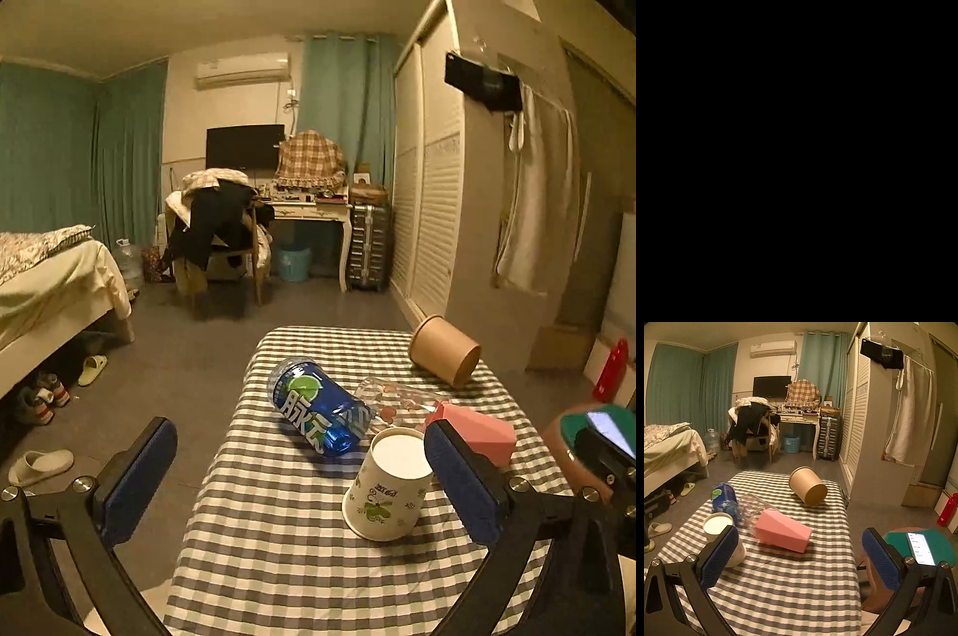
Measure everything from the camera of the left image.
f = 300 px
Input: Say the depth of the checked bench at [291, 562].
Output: Estimated at 17.6 cm.
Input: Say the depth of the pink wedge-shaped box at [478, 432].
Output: Estimated at 25.0 cm.
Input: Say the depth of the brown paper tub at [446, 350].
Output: Estimated at 40.2 cm.
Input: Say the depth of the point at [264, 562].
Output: Estimated at 17.4 cm.
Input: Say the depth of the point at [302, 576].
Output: Estimated at 16.4 cm.
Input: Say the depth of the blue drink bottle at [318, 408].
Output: Estimated at 27.4 cm.
